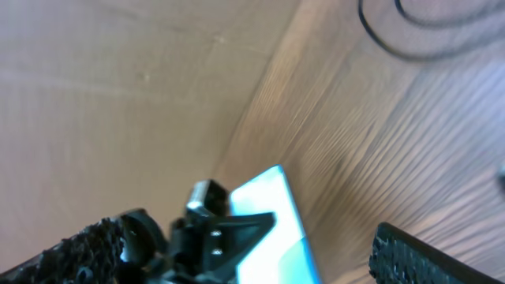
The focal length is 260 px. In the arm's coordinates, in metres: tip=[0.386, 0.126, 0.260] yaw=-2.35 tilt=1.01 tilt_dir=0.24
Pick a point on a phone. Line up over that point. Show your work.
Phone: pixel (278, 263)
Where the gripper would land: (469, 181)
Offset right in the image ≈ -0.102 m
Offset up in the image ≈ -0.074 m
Image right, in the arm's axes = (cos(yaw), sin(yaw)) = (cos(-2.35), sin(-2.35)) = (-0.703, -0.711)
Image up, in the arm's axes = (-sin(yaw), cos(yaw)) = (0.711, -0.703)
Move = offset right × image right + offset up × image up = -0.102 × (-0.703, -0.711) + (-0.074) × (0.711, -0.703) = (0.019, 0.125) m
Goal = tip + move = (0.386, 0.126) + (0.019, 0.125) = (0.405, 0.251) m
Distance to move = √(0.019² + 0.125²) = 0.126 m
Lined up before moving (within 0.02 m)? 0.126 ≥ 0.02, so no
